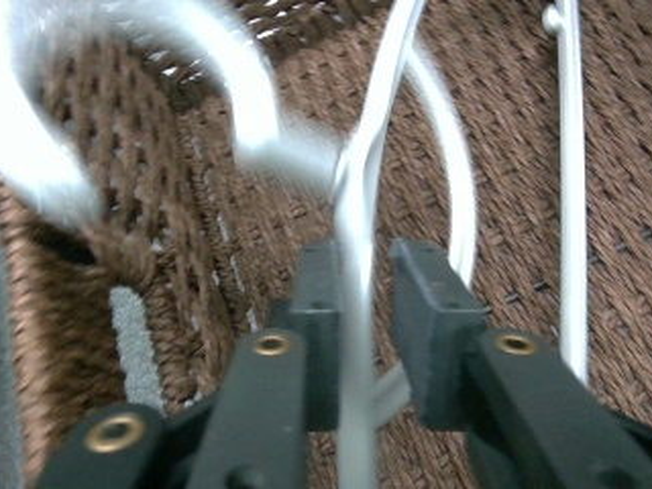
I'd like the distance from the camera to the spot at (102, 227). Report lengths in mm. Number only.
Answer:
127
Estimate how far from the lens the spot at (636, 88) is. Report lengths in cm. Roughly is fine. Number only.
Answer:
19
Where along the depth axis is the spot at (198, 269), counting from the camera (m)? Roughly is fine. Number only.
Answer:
0.18
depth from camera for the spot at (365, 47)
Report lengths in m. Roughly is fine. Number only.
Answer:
0.23
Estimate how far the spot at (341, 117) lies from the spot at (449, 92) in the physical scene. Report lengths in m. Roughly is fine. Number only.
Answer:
0.05
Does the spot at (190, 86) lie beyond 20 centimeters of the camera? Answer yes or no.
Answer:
Yes.
